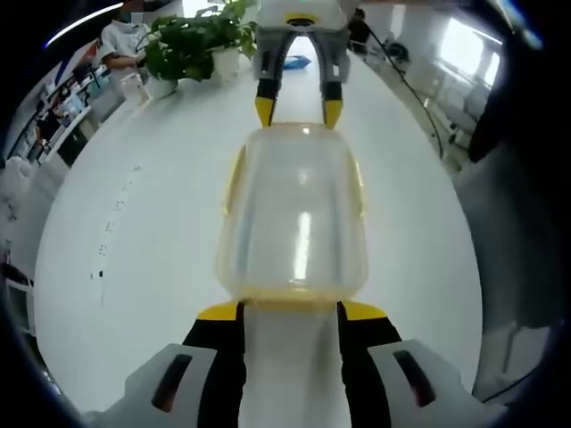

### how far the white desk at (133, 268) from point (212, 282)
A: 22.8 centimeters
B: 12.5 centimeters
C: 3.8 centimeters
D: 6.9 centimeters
B: 12.5 centimeters

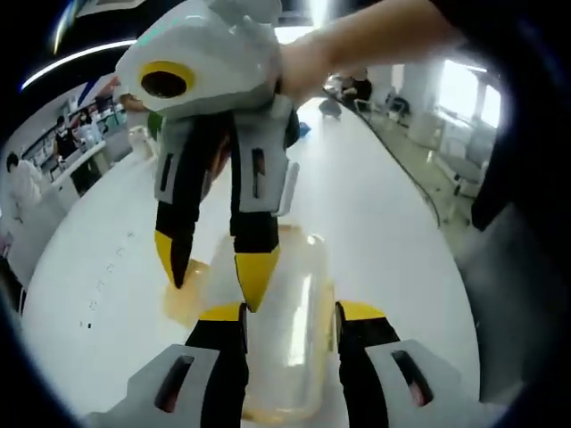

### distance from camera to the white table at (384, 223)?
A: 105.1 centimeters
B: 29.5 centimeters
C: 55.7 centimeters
B: 29.5 centimeters

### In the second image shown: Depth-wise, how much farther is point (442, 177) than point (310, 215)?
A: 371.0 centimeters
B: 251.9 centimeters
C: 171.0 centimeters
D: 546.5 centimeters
C: 171.0 centimeters

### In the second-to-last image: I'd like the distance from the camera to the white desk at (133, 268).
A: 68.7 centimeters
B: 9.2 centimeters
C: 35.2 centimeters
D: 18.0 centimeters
D: 18.0 centimeters

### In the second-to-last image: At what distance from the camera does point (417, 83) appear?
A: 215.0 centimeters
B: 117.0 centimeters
A: 215.0 centimeters

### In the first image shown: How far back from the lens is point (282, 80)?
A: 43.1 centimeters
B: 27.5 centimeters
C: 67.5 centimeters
A: 43.1 centimeters

